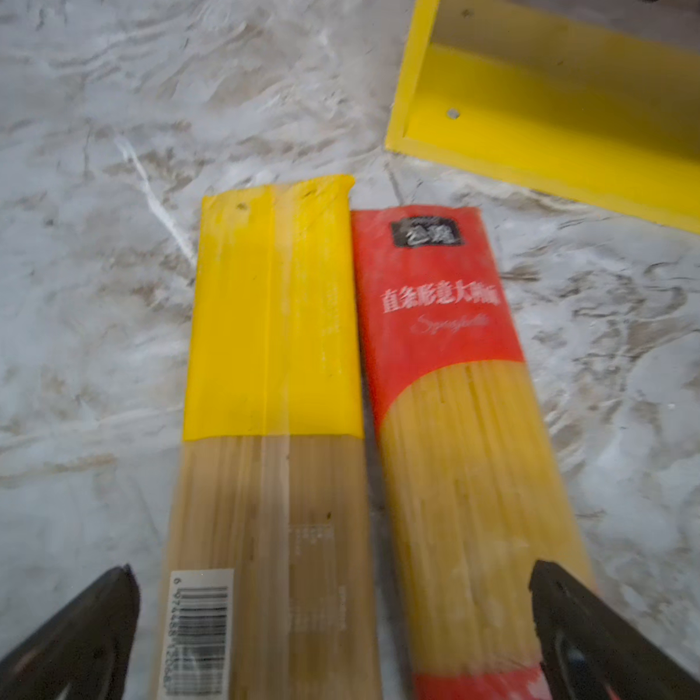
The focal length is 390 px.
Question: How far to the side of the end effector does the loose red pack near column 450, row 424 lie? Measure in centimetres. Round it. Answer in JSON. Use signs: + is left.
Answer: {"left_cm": -5}

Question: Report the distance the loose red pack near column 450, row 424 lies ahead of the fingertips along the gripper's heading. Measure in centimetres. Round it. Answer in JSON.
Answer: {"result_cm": 8}

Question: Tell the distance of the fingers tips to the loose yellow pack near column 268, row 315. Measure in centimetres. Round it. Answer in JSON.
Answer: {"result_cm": 12}

